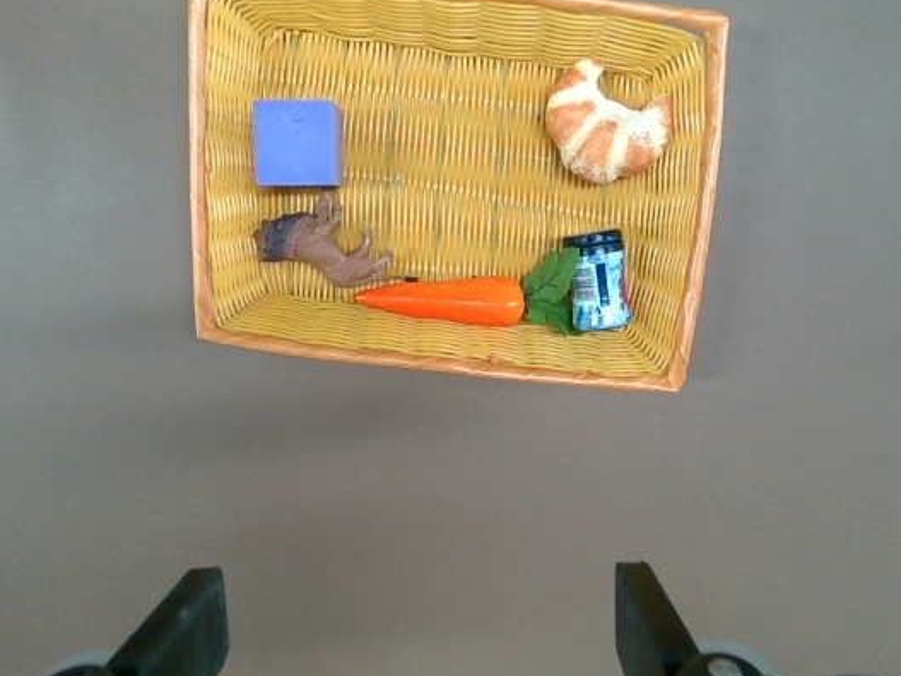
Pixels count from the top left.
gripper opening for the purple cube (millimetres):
65
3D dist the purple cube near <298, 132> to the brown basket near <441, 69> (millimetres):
135
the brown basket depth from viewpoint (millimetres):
544
